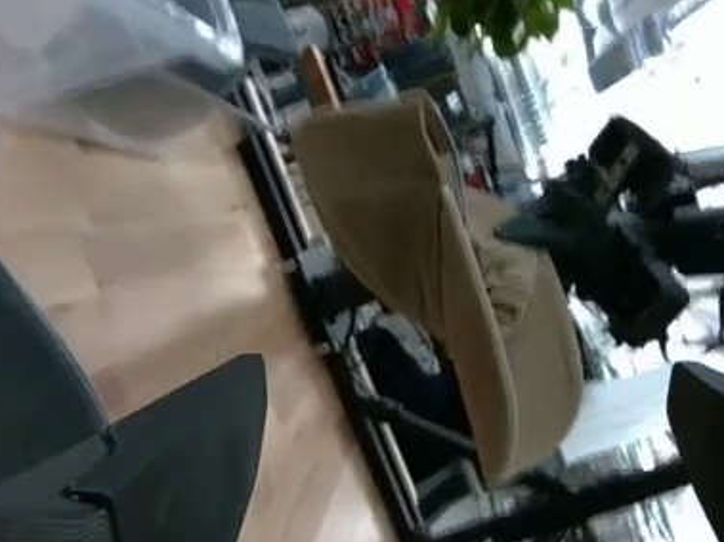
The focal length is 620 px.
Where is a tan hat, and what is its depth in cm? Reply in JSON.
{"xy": [470, 283], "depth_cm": 28.7}
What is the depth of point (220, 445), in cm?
8.4
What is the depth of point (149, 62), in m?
0.302
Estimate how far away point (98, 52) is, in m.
0.275
